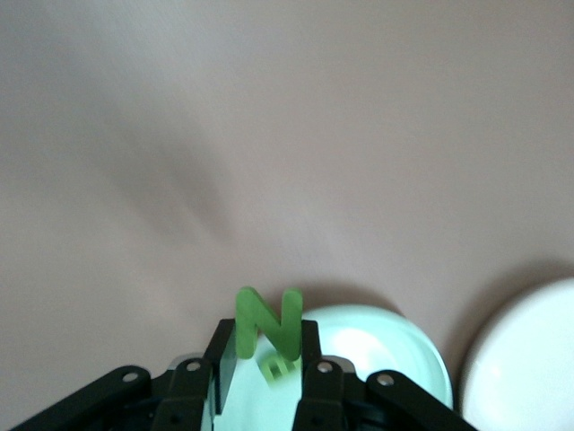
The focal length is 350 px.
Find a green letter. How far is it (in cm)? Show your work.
Position in the image: (254, 314)
Endpoints: (236, 322), (300, 324)
Apparent size = √((300 - 236)² + (324 - 322)²) = 64 px
Real size ≈ 2.7 cm
Depth = focal length × real size / apparent size = 350 × 2.7 / 64 = 14.8 cm
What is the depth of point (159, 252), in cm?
23.6
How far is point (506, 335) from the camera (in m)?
0.297
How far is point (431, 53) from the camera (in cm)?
24.8
